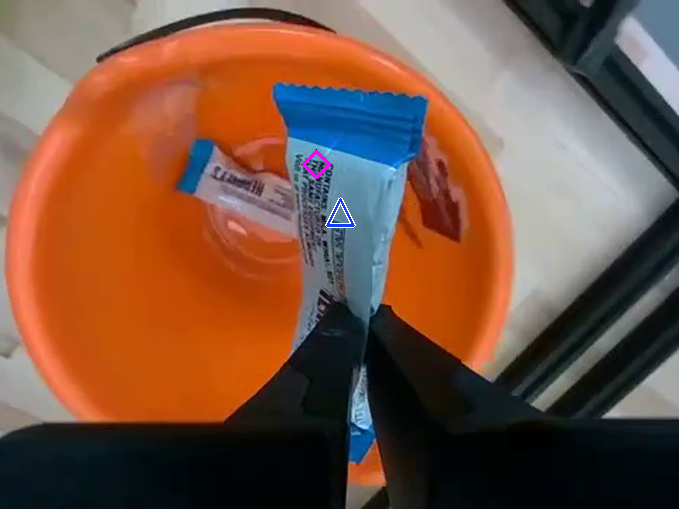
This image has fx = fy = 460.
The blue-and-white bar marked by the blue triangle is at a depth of 98 mm.
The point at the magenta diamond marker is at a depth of 99 mm.
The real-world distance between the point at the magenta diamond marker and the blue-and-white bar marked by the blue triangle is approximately 12 mm.
